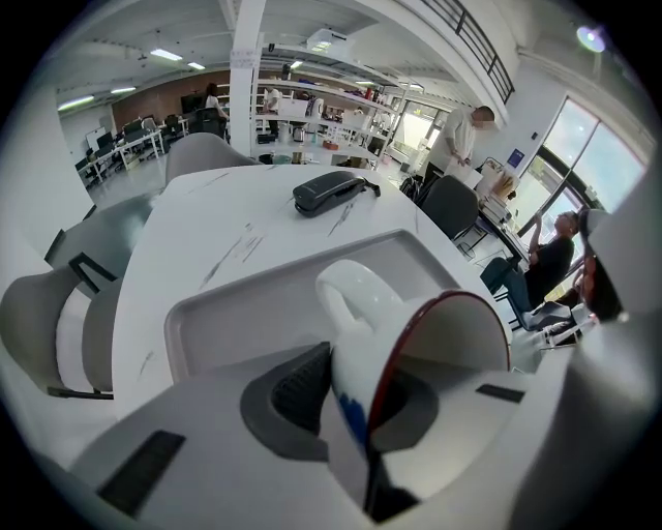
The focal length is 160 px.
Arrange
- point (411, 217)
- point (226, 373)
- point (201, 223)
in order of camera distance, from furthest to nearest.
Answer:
point (411, 217)
point (201, 223)
point (226, 373)

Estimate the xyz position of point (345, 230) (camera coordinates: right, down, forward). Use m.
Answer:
(0.027, -0.066, 0.287)

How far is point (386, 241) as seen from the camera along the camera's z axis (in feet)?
0.882

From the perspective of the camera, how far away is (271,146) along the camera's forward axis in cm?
166.6

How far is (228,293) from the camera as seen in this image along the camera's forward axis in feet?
0.484

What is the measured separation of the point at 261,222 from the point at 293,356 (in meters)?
0.218

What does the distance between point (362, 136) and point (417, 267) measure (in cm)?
330.7

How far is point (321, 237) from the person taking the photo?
26.1 centimetres

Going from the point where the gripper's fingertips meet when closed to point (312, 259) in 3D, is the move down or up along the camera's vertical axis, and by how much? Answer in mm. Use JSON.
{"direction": "up", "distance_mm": 61}

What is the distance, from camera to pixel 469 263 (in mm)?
337

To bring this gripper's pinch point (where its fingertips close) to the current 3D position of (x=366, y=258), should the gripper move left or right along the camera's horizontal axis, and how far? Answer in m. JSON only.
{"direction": "right", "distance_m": 0.046}

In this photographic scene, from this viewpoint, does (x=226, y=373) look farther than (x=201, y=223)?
No

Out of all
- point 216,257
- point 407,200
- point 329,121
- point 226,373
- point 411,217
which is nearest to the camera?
point 226,373

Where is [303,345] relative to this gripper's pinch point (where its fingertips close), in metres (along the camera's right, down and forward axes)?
(-0.036, 0.028, 0.036)

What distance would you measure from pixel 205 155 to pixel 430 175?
1899 millimetres

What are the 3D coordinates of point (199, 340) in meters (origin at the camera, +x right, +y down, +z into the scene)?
(-0.134, 0.076, 0.120)

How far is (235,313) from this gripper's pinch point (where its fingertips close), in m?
0.116

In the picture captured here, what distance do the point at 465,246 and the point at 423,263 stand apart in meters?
1.819

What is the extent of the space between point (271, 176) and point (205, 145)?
1.662ft

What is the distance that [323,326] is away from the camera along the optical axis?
162 mm

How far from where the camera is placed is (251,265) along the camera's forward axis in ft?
0.654

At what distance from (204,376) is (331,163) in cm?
296.8

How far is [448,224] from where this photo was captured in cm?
108.0

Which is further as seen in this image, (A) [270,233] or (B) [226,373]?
(A) [270,233]

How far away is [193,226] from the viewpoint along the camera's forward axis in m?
0.214

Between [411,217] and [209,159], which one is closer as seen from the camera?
[411,217]

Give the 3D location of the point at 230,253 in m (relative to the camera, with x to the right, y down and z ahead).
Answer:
(-0.147, -0.018, 0.202)
